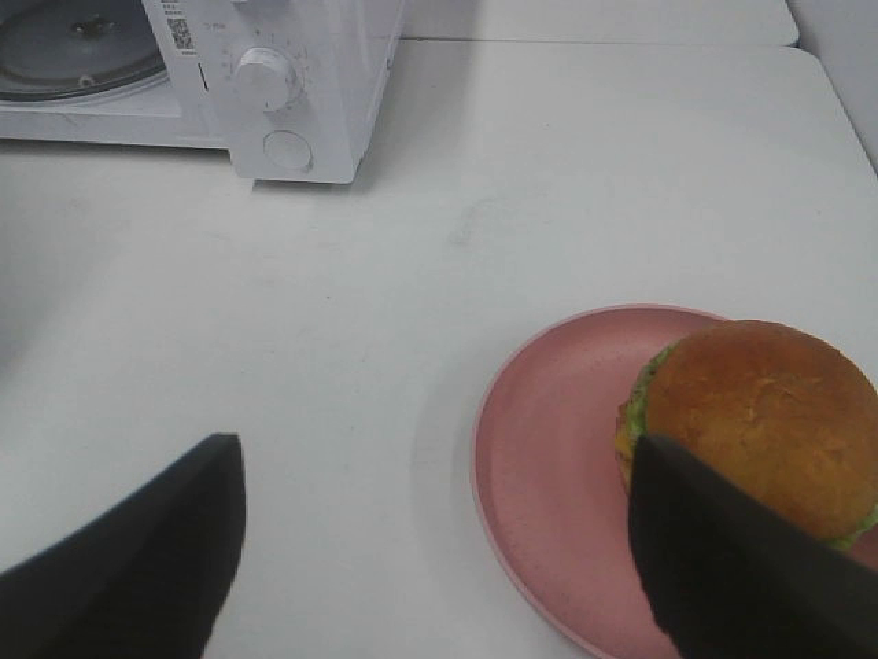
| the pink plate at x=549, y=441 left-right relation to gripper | Right |
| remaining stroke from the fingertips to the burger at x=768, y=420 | 0.13 m |
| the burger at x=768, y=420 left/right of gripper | Right |
